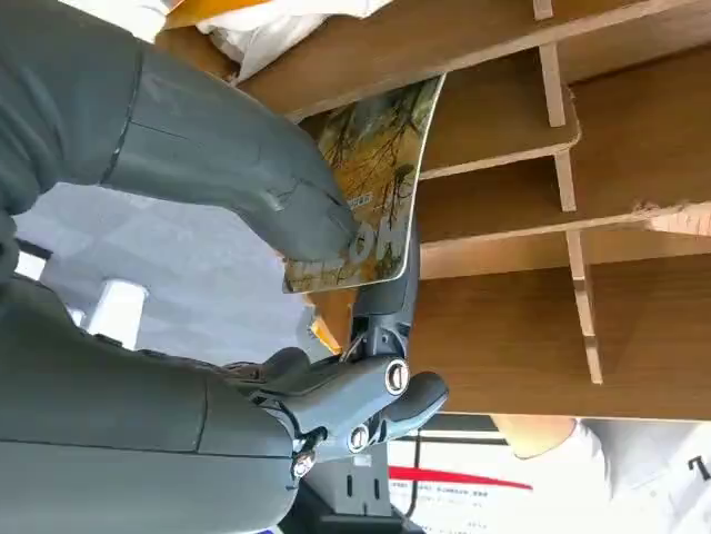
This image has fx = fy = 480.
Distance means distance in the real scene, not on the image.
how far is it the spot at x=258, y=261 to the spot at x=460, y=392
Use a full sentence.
The estimated distance from the spot at x=460, y=392 to the spot at x=258, y=261 is 2205 mm.
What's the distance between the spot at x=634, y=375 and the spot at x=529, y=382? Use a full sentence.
distance from the spot at x=634, y=375 to the spot at x=529, y=382 is roughly 43 mm
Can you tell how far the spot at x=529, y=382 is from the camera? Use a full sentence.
In this image, the depth of the spot at x=529, y=382 is roughly 223 mm.
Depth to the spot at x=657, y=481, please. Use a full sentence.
The estimated depth of the spot at x=657, y=481 from the camera is 651 mm.
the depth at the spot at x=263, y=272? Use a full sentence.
From the viewpoint of this photo, the spot at x=263, y=272 is 2489 mm away.
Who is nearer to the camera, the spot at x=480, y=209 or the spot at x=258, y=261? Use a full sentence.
Weighing the spot at x=480, y=209 against the spot at x=258, y=261 for camera distance, the nearer is the spot at x=480, y=209.
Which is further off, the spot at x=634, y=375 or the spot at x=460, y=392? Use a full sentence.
When the spot at x=634, y=375 and the spot at x=460, y=392 are compared by camera distance, the farther is the spot at x=460, y=392.
